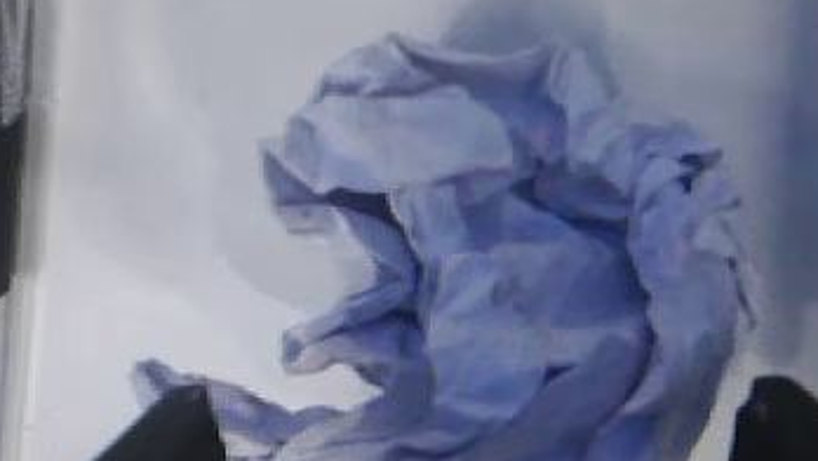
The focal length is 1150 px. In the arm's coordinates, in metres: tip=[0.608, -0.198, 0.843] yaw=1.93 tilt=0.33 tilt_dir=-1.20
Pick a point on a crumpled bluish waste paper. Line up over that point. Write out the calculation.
Crumpled bluish waste paper: pixel (511, 346)
Spot straight below the gripper: (468, 414)
Offset right in the image ≈ 0.005 m
Offset up in the image ≈ 0.010 m
Image right, in the arm's axes = (cos(yaw), sin(yaw)) = (cos(1.93), sin(1.93)) = (-0.352, 0.936)
Image up, in the arm's axes = (-sin(yaw), cos(yaw)) = (-0.936, -0.352)
Move = offset right × image right + offset up × image up = 0.005 × (-0.352, 0.936) + 0.010 × (-0.936, -0.352) = (-0.011, 0.001) m
New position = tip + move = (0.608, -0.198) + (-0.011, 0.001) = (0.597, -0.197) m
Distance to move = √((-0.011)² + 0.001²) = 0.011 m
Already lined up (within 0.02 m)? 0.011 < 0.02, so yes
